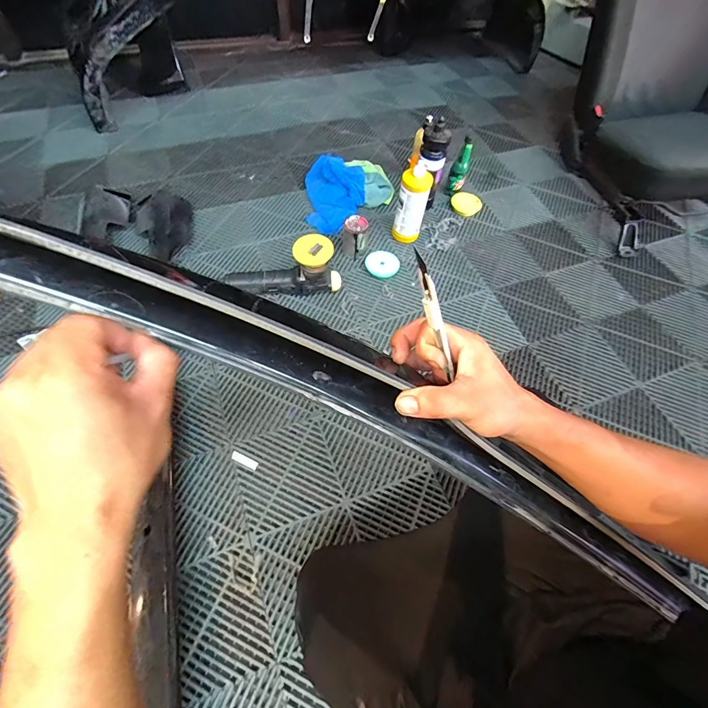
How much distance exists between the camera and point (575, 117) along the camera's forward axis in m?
1.231

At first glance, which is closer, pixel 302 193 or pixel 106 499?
pixel 106 499

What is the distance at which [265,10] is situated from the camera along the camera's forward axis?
5.210 feet

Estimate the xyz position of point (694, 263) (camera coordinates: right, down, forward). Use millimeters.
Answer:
(1035, -274, 1115)

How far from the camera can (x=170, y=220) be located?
1.040 meters

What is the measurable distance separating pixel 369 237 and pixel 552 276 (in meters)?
0.557

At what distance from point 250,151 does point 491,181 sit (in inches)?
34.43

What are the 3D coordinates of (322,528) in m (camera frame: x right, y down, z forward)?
(-0.062, 0.346, 0.724)

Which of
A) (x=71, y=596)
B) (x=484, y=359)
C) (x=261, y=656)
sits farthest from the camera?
(x=261, y=656)

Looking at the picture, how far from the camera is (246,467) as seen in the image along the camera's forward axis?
768 millimetres

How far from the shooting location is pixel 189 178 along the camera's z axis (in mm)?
1217

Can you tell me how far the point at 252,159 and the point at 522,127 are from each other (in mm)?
1060

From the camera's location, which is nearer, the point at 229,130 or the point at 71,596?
the point at 71,596

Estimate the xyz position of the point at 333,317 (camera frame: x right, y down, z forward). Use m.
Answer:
(-0.053, -0.095, 0.957)

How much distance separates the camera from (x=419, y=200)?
1.004 m

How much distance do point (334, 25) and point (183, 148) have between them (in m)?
0.917

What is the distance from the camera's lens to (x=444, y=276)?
1049 millimetres

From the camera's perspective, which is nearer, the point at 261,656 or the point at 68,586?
the point at 68,586

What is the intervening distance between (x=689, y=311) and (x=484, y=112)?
1023 millimetres

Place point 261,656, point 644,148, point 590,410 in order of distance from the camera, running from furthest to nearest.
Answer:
point 644,148 → point 590,410 → point 261,656

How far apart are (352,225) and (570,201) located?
2.579ft

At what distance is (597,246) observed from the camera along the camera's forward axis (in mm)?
1157

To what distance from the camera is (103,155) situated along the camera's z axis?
50.53 inches
